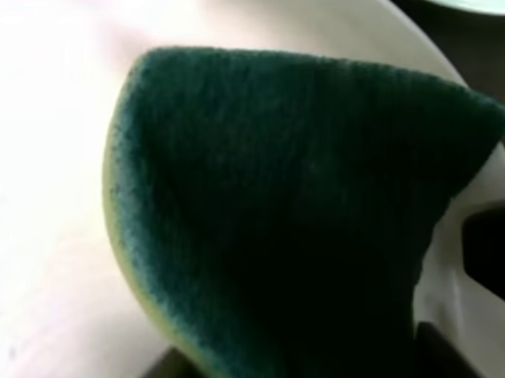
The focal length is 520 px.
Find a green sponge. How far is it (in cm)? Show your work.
Location: (290, 159)
Edge pixels: (104, 192), (414, 281)
Apparent span = √((414 - 104)² + (281 - 192)²) = 323 px
Real span ≈ 5.3 cm
Depth = focal length × real span / apparent span = 520 × 5.3 / 323 = 8.5 cm
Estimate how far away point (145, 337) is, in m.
0.102
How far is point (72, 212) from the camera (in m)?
0.095
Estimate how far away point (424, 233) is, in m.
0.093
